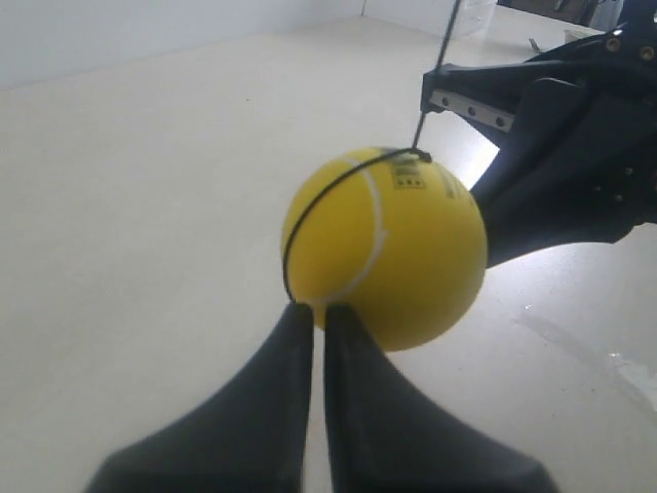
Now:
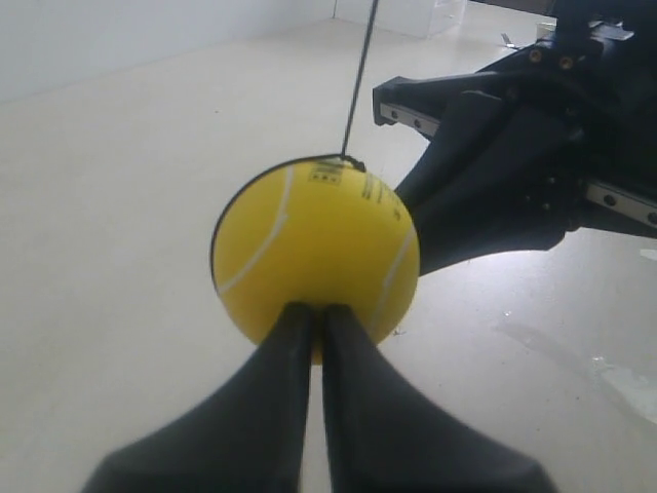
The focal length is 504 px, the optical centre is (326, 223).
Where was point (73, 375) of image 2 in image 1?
[117, 336]
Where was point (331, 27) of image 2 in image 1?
[360, 24]
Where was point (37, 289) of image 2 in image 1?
[82, 257]
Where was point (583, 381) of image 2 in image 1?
[599, 375]
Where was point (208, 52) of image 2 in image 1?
[241, 44]
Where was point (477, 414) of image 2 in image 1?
[496, 398]
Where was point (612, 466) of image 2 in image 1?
[624, 454]
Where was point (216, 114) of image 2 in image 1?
[248, 103]
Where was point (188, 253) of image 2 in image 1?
[222, 232]
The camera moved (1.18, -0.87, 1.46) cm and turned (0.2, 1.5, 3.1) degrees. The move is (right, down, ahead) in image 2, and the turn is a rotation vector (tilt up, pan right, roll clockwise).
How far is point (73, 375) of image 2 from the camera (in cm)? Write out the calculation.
Match in image 1: (117, 336)
Lens distortion: small
Without the rotation = (117, 336) rotated by (-0.2, -1.5, -3.1) degrees = (108, 351)
Parallax in x = 108 − 73 = 35 px
Pixels from centre = 108 − 326 = -218 px
Depth = (focal length × move right − pixels from centre × move ahead) ÷ parallax = (504 × 1.18 − (-218) × 1.46) ÷ 35 = (594.72 − (-318.28)) ÷ 35 = 913 ÷ 35 = 26.1 cm
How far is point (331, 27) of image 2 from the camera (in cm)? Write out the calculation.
Match in image 1: (360, 24)
Lens distortion: small
Without the rotation = (360, 24) rotated by (-0.2, -1.5, -3.1) degrees = (336, 25)
Parallax in x = 336 − 331 = 5 px, too small to triangulate
Depth ≈ 107.8 cm
